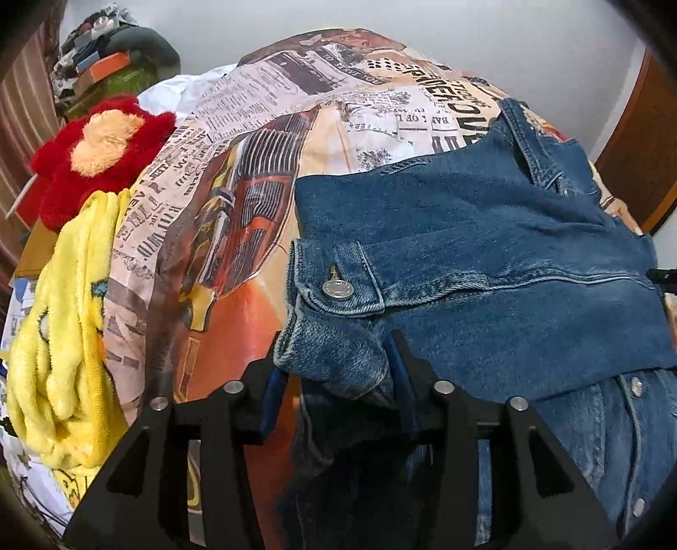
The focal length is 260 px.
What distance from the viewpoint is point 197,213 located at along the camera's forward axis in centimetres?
19.6

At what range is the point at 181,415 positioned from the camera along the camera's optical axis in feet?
0.21

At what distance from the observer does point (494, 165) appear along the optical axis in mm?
194

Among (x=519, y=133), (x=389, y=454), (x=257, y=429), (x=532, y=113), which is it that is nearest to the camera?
(x=257, y=429)

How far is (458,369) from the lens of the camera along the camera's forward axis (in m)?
0.12

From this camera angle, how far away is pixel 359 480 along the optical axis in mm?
91

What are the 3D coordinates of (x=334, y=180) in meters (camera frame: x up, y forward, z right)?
(0.075, 0.201, -0.003)

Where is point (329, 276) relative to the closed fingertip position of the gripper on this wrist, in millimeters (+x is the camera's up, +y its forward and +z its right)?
(33, 5, -5)

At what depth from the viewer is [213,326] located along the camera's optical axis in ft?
0.56

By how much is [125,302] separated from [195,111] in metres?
0.32

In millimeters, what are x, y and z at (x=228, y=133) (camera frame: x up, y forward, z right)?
(177, 276, -140)

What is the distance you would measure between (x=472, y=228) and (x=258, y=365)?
0.521 feet

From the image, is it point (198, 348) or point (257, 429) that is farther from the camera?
point (198, 348)

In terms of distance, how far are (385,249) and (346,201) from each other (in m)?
0.06

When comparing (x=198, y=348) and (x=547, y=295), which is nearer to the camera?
(x=547, y=295)

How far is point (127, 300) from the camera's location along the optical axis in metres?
0.15

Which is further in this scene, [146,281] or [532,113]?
[532,113]

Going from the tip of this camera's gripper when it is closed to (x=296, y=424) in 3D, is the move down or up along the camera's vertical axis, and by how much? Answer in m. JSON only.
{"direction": "down", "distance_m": 0.038}

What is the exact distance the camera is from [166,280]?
0.17 metres

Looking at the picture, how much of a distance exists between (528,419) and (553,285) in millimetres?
127

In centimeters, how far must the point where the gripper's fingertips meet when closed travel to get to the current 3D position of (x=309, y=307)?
2.6

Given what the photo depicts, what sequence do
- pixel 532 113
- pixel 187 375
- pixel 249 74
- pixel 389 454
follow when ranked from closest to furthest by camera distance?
pixel 389 454 → pixel 187 375 → pixel 249 74 → pixel 532 113

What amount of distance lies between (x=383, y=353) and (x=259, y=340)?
0.271ft

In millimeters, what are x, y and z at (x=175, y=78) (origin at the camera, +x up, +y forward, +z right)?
(559, 477, -468)

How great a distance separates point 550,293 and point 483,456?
4.47 inches

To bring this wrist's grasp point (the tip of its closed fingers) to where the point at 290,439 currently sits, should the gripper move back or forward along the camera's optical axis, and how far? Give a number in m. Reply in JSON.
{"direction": "back", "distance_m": 0.025}

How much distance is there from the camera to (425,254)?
151 millimetres
